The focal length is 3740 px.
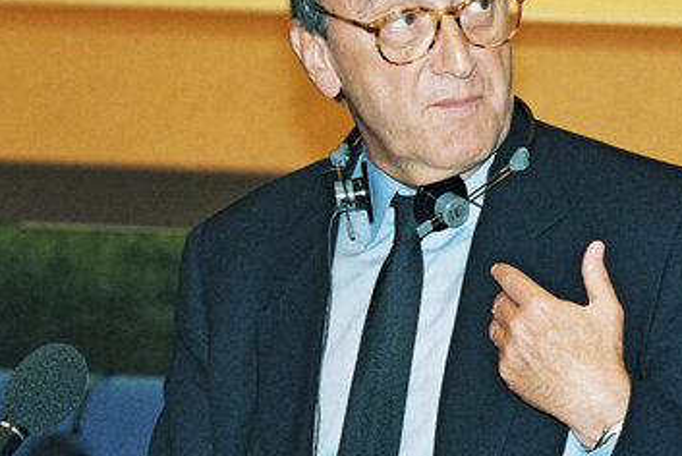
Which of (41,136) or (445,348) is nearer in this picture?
(445,348)

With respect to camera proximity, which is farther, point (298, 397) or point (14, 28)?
point (14, 28)

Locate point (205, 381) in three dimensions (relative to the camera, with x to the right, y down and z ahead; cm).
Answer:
(-13, 14, 350)

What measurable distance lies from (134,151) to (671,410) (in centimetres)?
343

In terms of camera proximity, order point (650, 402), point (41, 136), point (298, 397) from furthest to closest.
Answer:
point (41, 136) > point (298, 397) > point (650, 402)

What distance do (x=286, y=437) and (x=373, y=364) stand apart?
0.54 feet

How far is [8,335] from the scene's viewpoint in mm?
7529

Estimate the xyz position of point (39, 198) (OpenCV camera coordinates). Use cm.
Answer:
(-51, -5, 635)

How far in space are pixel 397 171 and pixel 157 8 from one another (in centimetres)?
311

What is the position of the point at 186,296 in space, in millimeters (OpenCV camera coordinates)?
(-149, 66, 3598)

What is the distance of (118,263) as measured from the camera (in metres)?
7.47

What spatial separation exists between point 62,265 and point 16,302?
12 centimetres

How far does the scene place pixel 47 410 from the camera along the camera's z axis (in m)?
3.05

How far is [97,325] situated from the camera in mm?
7485

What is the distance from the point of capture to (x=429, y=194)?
3259 millimetres

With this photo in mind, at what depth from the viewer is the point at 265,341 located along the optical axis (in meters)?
3.39

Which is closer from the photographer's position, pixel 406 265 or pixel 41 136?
pixel 406 265

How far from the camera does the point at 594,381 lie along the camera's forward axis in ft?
9.14

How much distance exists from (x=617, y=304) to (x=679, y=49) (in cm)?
319

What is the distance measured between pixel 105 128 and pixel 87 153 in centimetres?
6

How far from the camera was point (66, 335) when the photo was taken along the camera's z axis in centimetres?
752

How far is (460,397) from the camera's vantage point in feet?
9.99

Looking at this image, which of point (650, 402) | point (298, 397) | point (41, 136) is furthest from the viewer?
point (41, 136)
